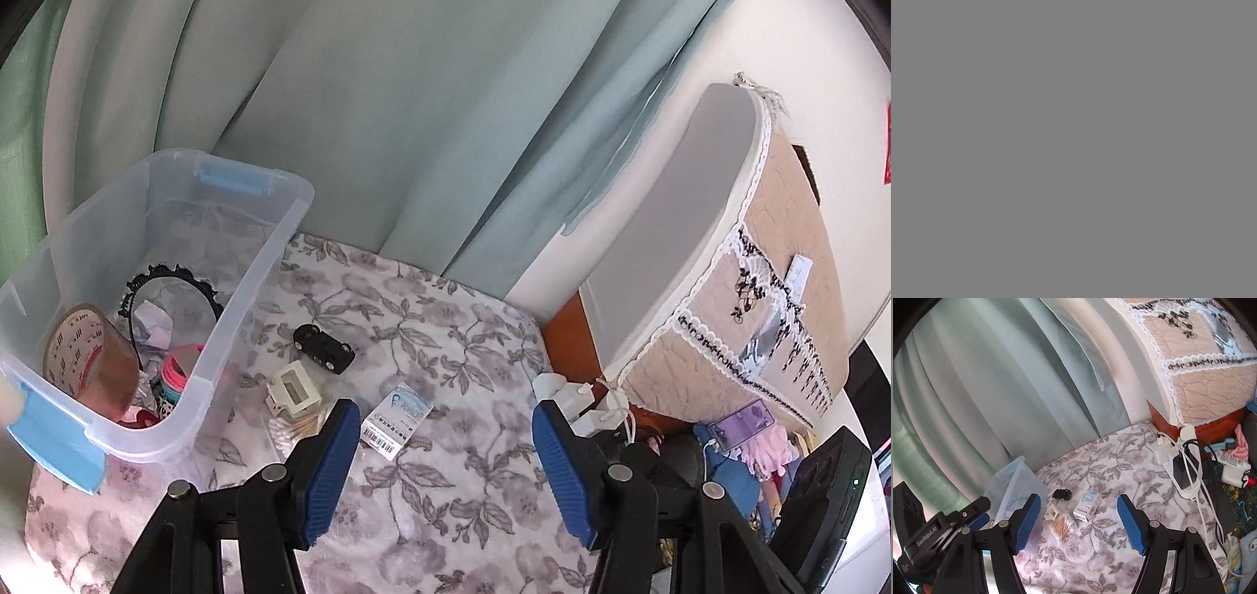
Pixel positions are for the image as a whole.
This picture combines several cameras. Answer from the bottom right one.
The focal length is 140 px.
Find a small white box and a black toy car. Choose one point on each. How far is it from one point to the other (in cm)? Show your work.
Small white box: at (1087, 506), depth ≈ 33.0 cm
Black toy car: at (1062, 494), depth ≈ 41.5 cm
Gap in the image plane ≈ 7.1 cm
Depth gap = 41.5 - 33.0 = 8.5 cm
Total distance = √(gap in the image plane² + depth gap²) = √(7.1² + 8.5²) = 11.1 cm
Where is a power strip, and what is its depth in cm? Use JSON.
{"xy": [1187, 432], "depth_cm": 23.8}
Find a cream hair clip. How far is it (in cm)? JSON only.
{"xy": [1053, 513], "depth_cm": 39.6}
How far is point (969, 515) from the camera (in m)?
0.11
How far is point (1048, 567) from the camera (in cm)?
27.5
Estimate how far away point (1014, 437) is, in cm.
51.2
